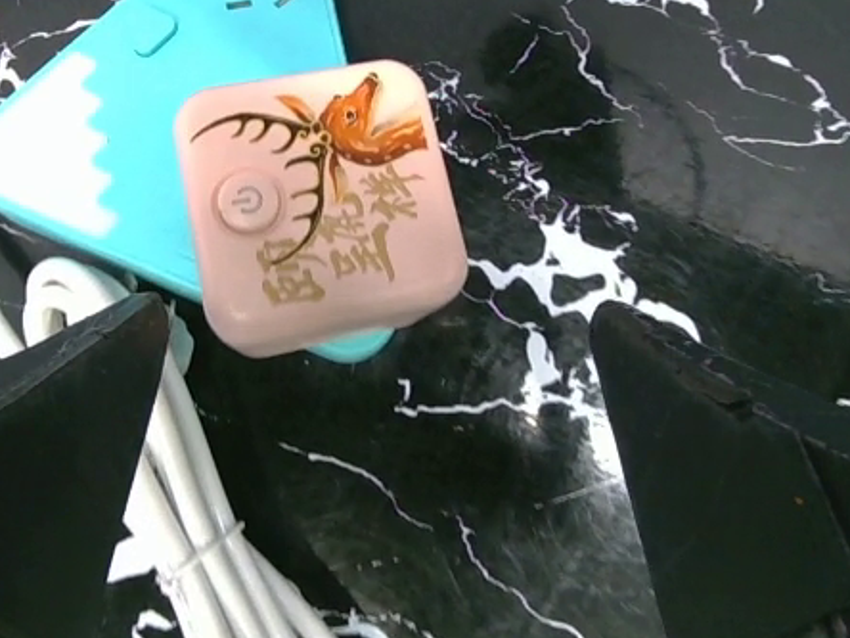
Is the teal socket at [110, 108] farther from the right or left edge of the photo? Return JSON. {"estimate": "right"}
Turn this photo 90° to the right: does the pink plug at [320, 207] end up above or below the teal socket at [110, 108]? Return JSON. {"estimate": "below"}
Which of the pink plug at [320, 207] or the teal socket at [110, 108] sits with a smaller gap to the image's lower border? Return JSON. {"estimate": "the pink plug"}
